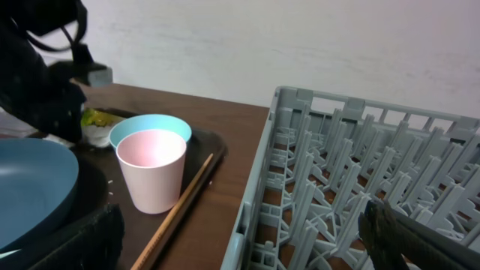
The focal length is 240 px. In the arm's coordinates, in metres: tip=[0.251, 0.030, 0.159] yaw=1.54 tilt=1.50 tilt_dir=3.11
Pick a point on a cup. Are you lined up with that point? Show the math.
Cup: at (154, 169)
Spot straight below the gripper: below the picture
Error right in the picture ≈ -0.078 m
Error up in the picture ≈ 0.126 m
Picture right, in the arm's axes = (cos(yaw), sin(yaw)) = (cos(1.54), sin(1.54)) = (0.031, 1.000)
Picture up, in the arm's axes = (-sin(yaw), cos(yaw)) = (-1.000, 0.031)
Move = error right × picture right + error up × picture up = -0.078 × (0.031, 1.000) + 0.126 × (-1.000, 0.031) = (-0.128, -0.074) m
Goal = tip + move = (0.251, 0.030) + (-0.128, -0.074) = (0.123, -0.044) m
Distance to move = √((-0.128)² + (-0.074)²) = 0.148 m
Lined up (within 0.02 m)? 0.148 ≥ 0.02, so no
